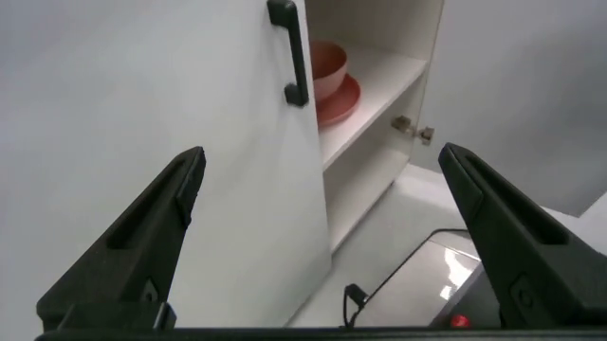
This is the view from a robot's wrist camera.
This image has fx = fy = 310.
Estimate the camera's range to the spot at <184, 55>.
0.20 m
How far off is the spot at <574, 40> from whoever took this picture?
0.49 m
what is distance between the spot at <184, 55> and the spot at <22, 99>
0.09 m
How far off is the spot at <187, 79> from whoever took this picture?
0.21 m
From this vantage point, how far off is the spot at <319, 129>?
0.54 m
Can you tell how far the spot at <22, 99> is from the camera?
0.15 m
